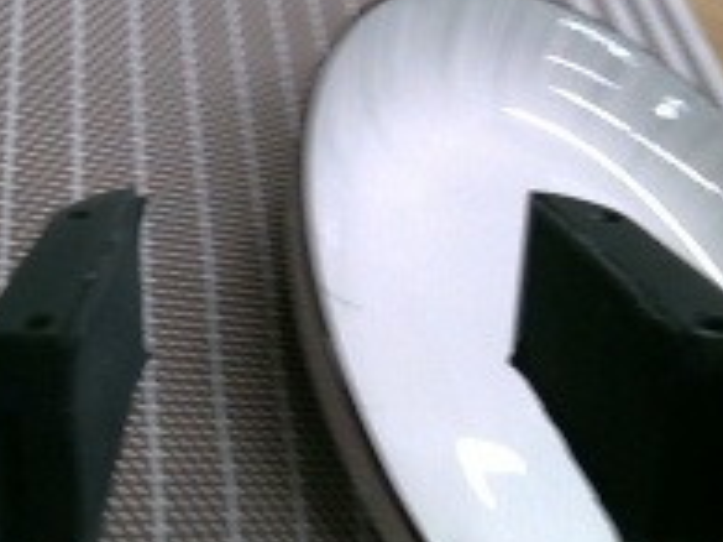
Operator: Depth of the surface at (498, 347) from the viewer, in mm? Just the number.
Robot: 184
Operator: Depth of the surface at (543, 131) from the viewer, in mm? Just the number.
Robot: 222
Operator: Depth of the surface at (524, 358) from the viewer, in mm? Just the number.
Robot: 103
